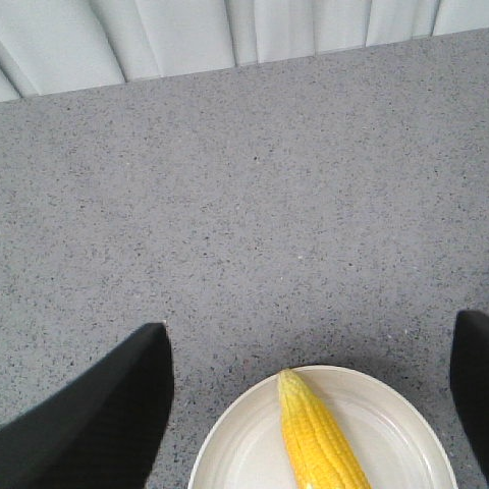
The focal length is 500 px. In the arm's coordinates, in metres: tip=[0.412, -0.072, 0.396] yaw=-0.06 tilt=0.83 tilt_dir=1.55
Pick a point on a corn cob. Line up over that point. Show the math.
Corn cob: pixel (324, 463)
Spot straight below the gripper: (315, 425)
Gap right in the image ≈ 0.006 m
Gap up in the image ≈ -0.023 m
Image right, in the arm's axes = (cos(yaw), sin(yaw)) = (cos(-0.06), sin(-0.06)) = (0.998, -0.060)
Image up, in the arm's axes = (-sin(yaw), cos(yaw)) = (0.060, 0.998)
Move = gap right × image right + gap up × image up = 0.006 × (0.998, -0.060) + (-0.023) × (0.060, 0.998) = (0.005, -0.023) m
New position = tip + move = (0.412, -0.072) + (0.005, -0.023) = (0.417, -0.095) m
Length of the move = √(0.005² + (-0.023)²) = 0.024 m
Lined up before the move (within 0.02 m)? 0.024 ≥ 0.02, so no
